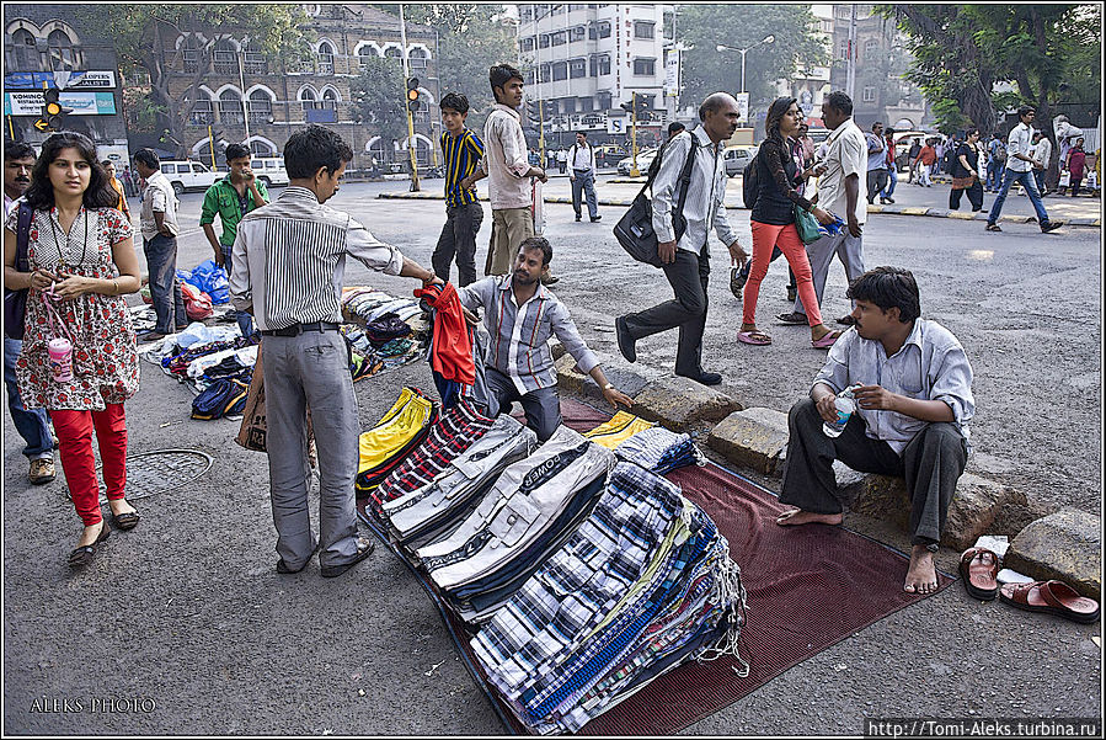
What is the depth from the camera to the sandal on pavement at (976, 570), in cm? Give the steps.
Edges: (979, 547), (979, 600)
Actual size parallel to the image plane ≈ 21.5 cm
Size in the image = 600 - 547 = 53 px
Focal length ≈ 800 px
Distance from the camera = focal length · actual size / size in the image = 800 · 21.5 / 53 = 324.5 cm
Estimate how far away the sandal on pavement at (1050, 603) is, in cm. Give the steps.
Edges: (1001, 586), (1099, 608)
Actual size parallel to the image plane ≈ 38.3 cm
Size in the image = √((1099 - 1001)² + (608 - 586)²) = 100 px
Distance from the camera = focal length · actual size / size in the image = 800 · 38.3 / 100 = 306.4 cm
